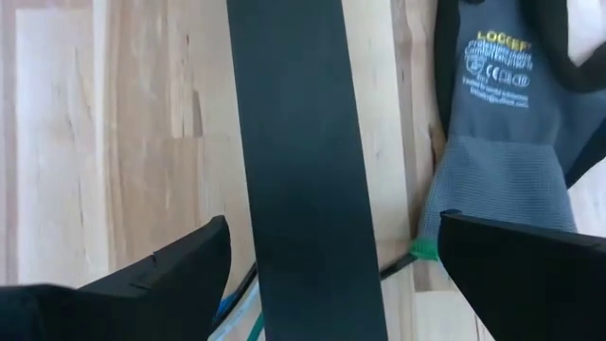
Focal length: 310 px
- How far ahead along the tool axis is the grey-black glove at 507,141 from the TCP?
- 0.068 metres.
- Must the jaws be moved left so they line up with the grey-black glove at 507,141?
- No.
